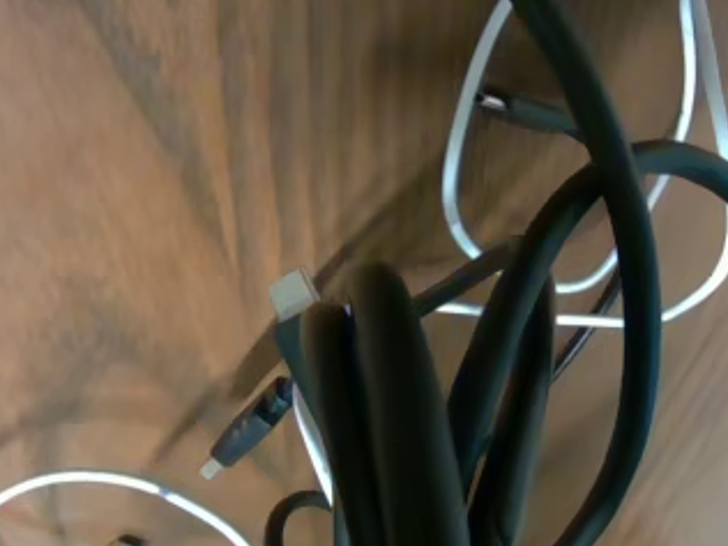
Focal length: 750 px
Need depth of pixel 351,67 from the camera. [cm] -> 16.6 centimeters
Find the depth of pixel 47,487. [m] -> 0.216 meters
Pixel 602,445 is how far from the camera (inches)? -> 13.9 inches
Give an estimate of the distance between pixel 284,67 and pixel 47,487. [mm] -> 139 millimeters
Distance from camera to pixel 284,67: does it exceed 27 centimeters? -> no
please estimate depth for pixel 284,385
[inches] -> 8.9 inches
